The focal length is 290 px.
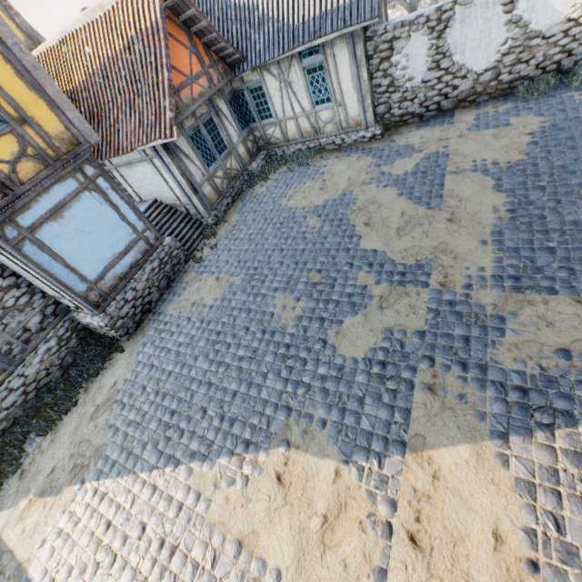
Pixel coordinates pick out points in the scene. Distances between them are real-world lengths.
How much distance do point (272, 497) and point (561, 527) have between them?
362 cm

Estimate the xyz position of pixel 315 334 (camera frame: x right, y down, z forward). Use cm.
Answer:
(51, 92, 620)

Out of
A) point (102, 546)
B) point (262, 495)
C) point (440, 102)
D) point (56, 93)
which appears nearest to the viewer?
point (262, 495)

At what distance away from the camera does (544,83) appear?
9.05 m

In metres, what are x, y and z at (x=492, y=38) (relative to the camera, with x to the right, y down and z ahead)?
(5.99, -7.51, 8.66)

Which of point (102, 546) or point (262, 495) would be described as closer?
point (262, 495)

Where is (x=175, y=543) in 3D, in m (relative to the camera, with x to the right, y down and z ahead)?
(-1.83, 3.99, 4.60)

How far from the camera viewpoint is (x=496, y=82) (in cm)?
943

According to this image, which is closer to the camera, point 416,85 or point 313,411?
point 313,411

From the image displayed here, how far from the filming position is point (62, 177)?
6.91 metres

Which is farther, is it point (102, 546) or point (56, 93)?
point (56, 93)

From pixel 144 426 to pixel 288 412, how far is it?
333 cm

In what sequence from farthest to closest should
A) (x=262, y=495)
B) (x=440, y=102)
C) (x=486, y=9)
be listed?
(x=440, y=102) → (x=486, y=9) → (x=262, y=495)

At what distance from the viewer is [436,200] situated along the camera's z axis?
24.7 ft

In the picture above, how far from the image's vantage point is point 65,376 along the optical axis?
8320 millimetres

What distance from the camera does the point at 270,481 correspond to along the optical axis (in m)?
4.68

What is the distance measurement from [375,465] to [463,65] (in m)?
11.7

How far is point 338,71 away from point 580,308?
9525 mm

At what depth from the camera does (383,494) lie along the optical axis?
4070 millimetres

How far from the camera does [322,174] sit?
34.6ft

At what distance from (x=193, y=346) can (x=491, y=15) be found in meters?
12.4

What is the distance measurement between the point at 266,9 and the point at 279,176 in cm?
508

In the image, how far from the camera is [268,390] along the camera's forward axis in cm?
574
